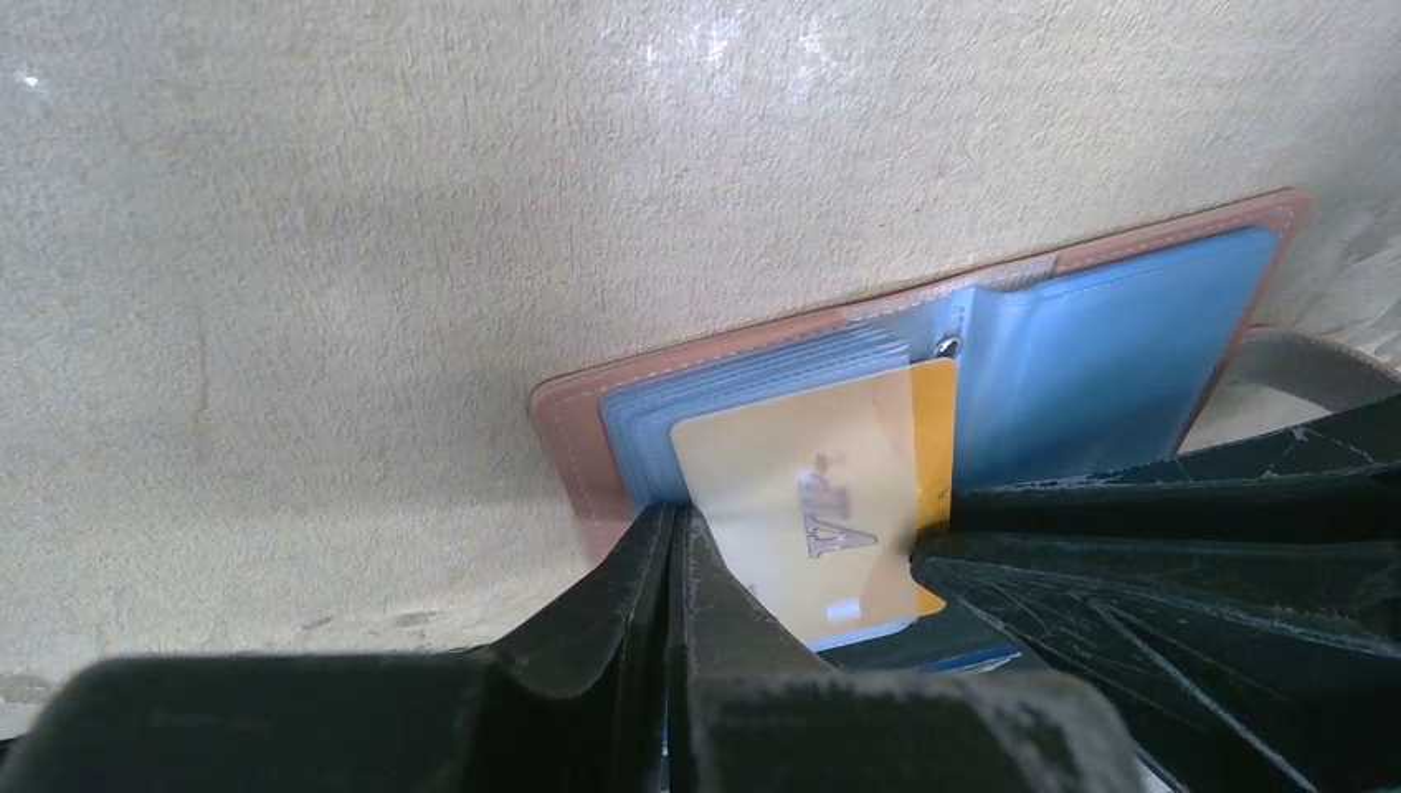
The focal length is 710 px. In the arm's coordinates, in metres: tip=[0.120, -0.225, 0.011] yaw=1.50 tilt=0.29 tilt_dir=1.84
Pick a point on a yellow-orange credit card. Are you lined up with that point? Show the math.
Yellow-orange credit card: at (818, 496)
Spot straight below the gripper: (664, 489)
Offset right in the picture ≈ 0.031 m
Offset up in the picture ≈ 0.002 m
Picture right, in the arm's axes = (cos(yaw), sin(yaw)) = (cos(1.50), sin(1.50)) = (0.071, 0.997)
Picture up, in the arm's axes = (-sin(yaw), cos(yaw)) = (-0.997, 0.071)
Move = offset right · picture right + offset up · picture up = 0.031 · (0.071, 0.997) + 0.002 · (-0.997, 0.071) = (0.000, 0.031) m
Target = tip + move = (0.120, -0.225) + (0.000, 0.031) = (0.120, -0.194) m
Length of the move = √(0.000² + 0.031²) = 0.031 m
Lined up (within 0.02 m)? 0.031 ≥ 0.02, so no
